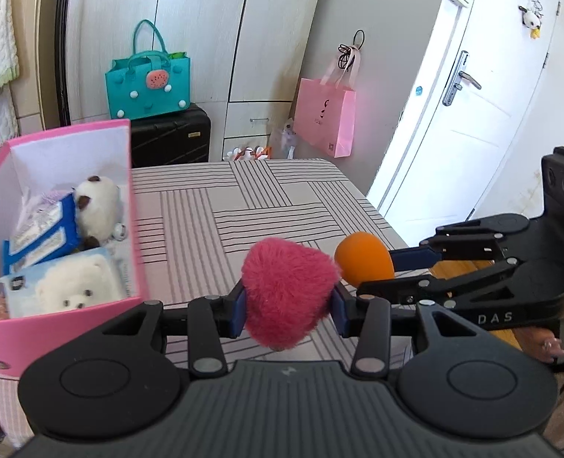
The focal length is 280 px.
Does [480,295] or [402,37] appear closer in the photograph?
[480,295]

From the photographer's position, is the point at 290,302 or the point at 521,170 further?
the point at 521,170

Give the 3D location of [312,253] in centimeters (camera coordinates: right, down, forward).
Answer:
(1.7, 1.4, 15.3)

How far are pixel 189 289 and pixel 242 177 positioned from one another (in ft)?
0.786

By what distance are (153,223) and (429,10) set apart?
92.2 centimetres

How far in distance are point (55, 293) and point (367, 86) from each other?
103.3cm

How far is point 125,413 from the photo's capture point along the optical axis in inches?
1.53

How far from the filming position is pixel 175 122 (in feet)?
2.887

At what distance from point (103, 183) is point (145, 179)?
131mm

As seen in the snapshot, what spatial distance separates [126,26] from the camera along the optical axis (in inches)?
26.96

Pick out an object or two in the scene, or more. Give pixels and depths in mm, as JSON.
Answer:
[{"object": "pink box", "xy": [63, 326], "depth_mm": 129}, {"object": "fuzzy red heart", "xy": [286, 289], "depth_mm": 136}, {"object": "striped bench", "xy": [249, 200], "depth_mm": 424}]

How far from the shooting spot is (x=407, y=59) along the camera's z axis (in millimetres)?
693

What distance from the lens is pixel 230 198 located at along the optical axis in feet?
1.374

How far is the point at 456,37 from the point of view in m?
0.591

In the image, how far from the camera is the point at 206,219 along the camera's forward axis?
1.229 ft

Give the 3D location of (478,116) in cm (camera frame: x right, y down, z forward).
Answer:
(82.7, -47.0, 87.5)

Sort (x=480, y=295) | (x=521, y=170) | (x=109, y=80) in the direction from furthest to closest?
(x=521, y=170) → (x=109, y=80) → (x=480, y=295)

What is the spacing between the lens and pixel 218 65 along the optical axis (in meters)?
0.998
